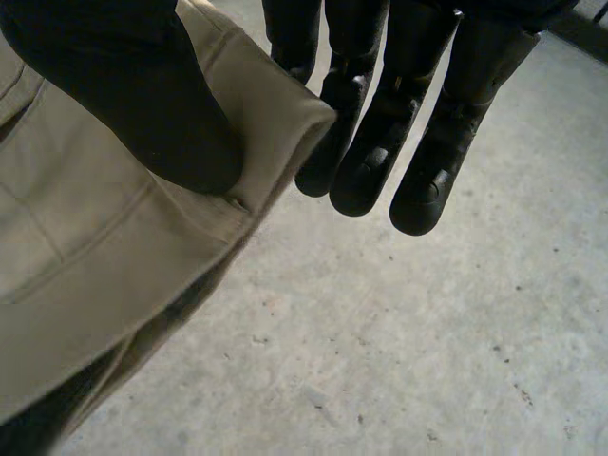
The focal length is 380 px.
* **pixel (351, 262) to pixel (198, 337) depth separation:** 9 centimeters
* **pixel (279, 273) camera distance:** 65 centimeters
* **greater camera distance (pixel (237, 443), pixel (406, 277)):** Pixel (406, 277)
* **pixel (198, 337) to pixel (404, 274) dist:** 37 centimeters
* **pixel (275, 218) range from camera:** 70 centimeters
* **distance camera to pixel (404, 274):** 68 centimeters
